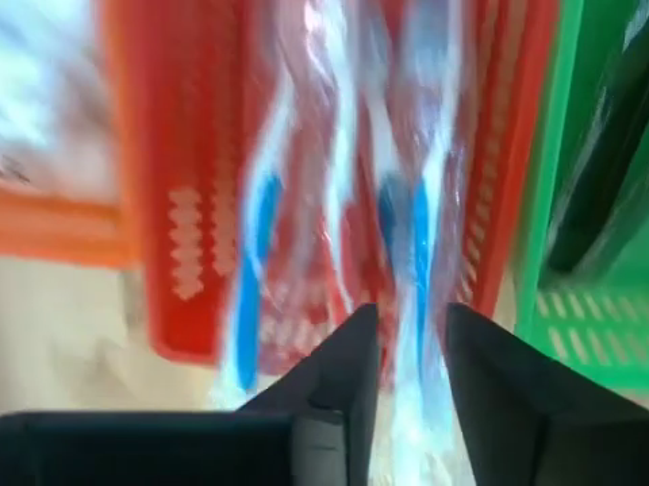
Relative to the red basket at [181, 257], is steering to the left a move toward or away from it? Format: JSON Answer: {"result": "toward"}
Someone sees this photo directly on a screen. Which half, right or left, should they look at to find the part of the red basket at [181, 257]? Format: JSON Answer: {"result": "left"}
